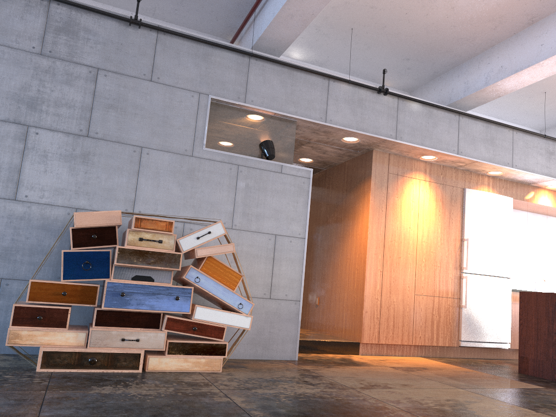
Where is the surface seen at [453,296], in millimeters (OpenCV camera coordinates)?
(2189, 1100, 6802)

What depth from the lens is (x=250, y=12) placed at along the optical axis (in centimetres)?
542

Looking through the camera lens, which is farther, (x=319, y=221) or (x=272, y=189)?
(x=319, y=221)

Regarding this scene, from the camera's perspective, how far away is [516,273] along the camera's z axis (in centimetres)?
841

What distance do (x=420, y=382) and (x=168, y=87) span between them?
3820mm

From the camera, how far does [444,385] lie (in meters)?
4.37

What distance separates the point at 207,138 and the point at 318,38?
216 cm

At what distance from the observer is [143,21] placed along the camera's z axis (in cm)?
493

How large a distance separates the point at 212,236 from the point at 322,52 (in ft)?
11.6

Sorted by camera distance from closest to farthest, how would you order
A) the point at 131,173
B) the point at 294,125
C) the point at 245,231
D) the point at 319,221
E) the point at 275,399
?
the point at 275,399
the point at 131,173
the point at 245,231
the point at 294,125
the point at 319,221

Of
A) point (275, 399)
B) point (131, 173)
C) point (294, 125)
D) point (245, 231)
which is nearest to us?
point (275, 399)

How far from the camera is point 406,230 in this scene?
6.59 meters

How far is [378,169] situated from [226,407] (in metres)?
4.28

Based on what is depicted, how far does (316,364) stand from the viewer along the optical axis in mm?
5025

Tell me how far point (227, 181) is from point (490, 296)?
14.1ft

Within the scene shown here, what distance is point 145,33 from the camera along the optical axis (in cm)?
492

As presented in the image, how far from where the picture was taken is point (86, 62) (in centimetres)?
466

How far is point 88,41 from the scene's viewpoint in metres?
4.69

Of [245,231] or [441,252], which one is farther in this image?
[441,252]

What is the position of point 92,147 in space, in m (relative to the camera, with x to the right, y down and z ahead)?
(-1.97, -0.69, 4.60)

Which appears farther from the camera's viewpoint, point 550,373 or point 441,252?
point 441,252

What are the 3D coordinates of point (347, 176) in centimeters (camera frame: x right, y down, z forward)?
(72, -63, 707)

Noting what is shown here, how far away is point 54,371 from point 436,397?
292 cm
